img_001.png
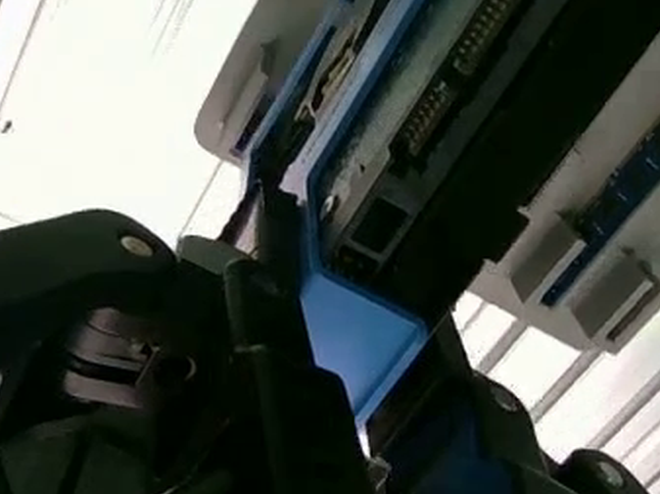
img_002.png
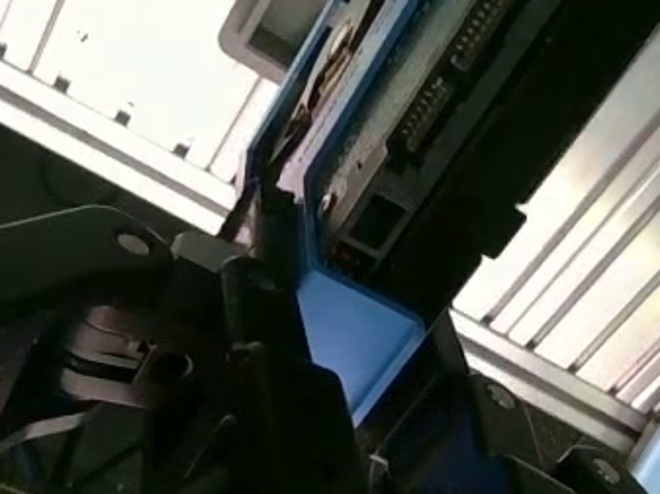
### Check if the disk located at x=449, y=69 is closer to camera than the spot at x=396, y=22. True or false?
true

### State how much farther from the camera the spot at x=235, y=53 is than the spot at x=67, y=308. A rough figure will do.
around 0.36 m

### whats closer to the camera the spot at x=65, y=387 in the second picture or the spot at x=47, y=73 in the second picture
the spot at x=65, y=387 in the second picture

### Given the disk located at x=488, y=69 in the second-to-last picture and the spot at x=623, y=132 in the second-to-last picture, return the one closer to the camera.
the disk located at x=488, y=69 in the second-to-last picture

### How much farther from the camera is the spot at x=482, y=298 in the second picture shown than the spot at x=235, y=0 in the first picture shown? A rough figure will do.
0.25 m

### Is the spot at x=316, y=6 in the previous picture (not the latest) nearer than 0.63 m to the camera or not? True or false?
true

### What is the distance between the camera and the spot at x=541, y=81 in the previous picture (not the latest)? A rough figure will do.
around 0.11 m

